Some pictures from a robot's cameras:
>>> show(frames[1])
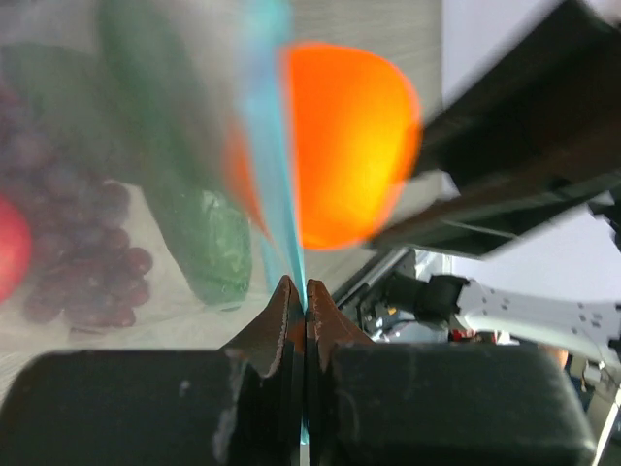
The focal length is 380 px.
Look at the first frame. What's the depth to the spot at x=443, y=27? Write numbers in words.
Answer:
Sixty-eight centimetres.
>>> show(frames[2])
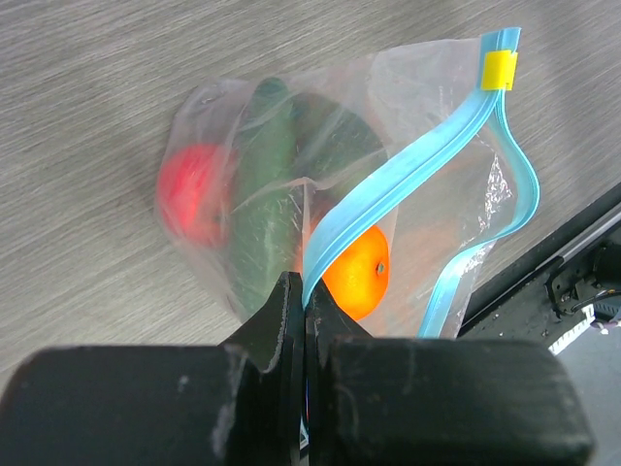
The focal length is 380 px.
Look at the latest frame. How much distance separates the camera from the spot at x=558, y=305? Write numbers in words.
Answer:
Fifty centimetres.
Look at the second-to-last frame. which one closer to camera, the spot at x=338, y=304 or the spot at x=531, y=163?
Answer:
The spot at x=531, y=163.
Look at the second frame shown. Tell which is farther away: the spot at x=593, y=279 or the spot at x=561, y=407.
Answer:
The spot at x=593, y=279.
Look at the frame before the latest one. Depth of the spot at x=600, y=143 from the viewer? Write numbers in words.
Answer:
Fourteen centimetres.
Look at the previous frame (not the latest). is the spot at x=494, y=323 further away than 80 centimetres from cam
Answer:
No.
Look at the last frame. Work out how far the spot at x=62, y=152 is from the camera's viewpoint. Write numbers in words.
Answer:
Twenty-eight centimetres.
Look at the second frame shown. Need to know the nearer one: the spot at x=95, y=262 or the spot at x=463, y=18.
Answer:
The spot at x=95, y=262.
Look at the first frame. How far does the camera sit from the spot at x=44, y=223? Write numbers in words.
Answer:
Twenty-six centimetres.
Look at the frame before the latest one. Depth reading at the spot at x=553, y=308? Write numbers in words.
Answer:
Forty-eight centimetres.
